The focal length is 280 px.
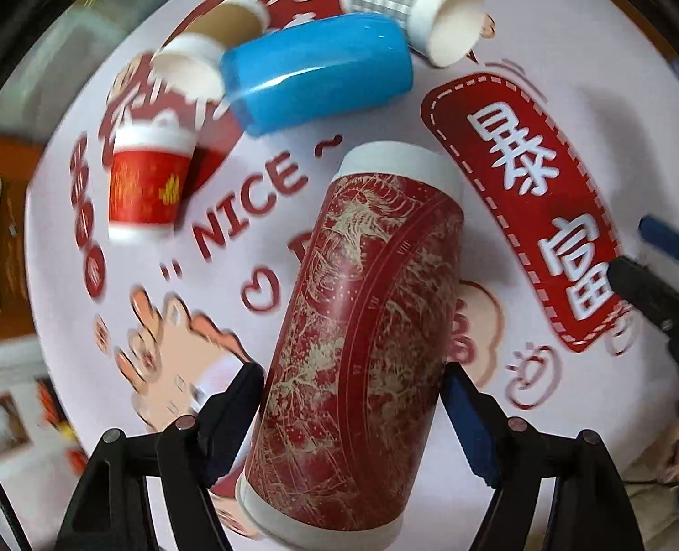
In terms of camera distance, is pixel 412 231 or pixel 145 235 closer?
pixel 412 231

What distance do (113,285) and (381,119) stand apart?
29.5 centimetres

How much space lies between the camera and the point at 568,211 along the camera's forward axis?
5.87 inches

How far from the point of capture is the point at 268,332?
0.190 m

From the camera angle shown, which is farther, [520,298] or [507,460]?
[520,298]

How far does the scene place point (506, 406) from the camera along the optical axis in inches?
6.29

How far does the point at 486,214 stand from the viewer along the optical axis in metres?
0.162

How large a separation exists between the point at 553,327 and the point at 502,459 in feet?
0.466

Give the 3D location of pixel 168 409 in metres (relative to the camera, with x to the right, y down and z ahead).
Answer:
(-0.168, 0.126, 0.213)

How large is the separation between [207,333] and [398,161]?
0.183 m

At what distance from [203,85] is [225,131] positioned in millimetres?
67

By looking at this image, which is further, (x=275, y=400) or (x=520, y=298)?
(x=520, y=298)

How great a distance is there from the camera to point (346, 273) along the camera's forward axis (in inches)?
3.71

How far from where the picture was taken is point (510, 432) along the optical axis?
0.065 meters

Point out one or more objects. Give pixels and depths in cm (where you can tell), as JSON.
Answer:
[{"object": "sleeved paper cup", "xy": [198, 62]}, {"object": "small paper cup", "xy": [145, 185], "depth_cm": 15.7}, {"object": "checked paper cup", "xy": [422, 16]}, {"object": "plastic cup", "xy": [318, 72]}, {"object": "tall cup", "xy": [368, 340], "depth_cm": 8.8}]

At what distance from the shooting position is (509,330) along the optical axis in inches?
6.31

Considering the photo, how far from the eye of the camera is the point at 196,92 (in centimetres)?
19.8

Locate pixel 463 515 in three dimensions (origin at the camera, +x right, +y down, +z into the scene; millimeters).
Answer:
(110, 212, 163)
